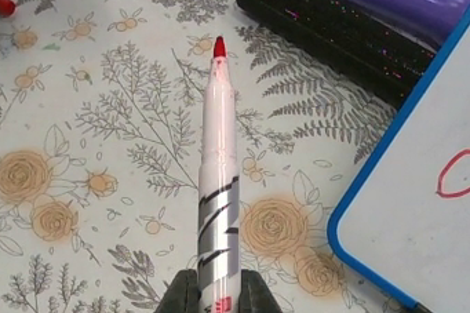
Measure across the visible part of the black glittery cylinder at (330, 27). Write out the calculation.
Real span ~ 4.2 cm
Opposite edges: (313, 56), (346, 2)
Apparent span = sqrt((346 - 313)**2 + (56 - 2)**2) = 63 px
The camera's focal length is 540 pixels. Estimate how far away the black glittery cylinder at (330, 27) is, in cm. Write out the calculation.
Depth = focal length * real span / apparent span = 540 * 4.2 / 63 = 36.0 cm
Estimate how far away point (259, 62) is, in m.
0.398
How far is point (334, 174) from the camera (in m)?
0.361
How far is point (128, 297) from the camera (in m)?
0.329
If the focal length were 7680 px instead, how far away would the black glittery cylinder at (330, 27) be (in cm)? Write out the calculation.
Depth = focal length * real span / apparent span = 7680 * 4.2 / 63 = 512.0 cm
